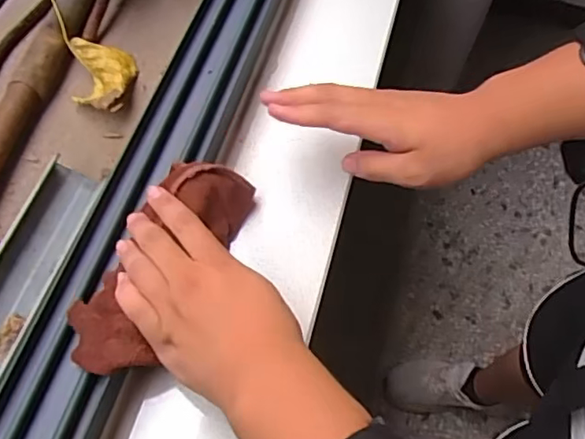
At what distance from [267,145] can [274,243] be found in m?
0.095

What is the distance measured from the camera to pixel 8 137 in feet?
1.583

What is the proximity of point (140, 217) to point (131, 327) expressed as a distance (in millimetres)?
89

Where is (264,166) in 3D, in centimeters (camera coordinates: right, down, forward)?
(-2.4, -4.5, 48.2)

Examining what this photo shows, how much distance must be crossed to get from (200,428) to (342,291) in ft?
3.265

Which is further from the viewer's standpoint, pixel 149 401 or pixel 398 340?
pixel 398 340

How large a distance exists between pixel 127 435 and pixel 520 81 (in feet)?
1.174

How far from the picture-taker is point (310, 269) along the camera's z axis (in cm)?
43.3

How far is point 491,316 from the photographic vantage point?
4.450ft

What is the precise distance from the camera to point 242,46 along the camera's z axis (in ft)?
1.820

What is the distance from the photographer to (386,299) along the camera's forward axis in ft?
4.451

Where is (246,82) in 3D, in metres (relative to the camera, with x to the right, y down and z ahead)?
(-0.044, -0.130, 0.530)

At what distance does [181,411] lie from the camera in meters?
0.376

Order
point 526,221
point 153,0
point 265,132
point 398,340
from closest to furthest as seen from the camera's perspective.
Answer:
point 265,132 < point 153,0 < point 398,340 < point 526,221

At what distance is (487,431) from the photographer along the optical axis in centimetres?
123.9

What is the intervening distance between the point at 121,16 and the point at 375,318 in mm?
945

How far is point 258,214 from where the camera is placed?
45.8 centimetres

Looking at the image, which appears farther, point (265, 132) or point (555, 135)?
point (265, 132)

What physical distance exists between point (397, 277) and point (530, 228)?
37.9 cm

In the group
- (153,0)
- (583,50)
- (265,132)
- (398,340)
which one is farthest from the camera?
(398,340)

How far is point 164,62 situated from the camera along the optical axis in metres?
0.558

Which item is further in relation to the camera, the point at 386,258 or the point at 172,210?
the point at 386,258

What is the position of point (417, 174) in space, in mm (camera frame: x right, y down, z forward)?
(86, -31, 389)
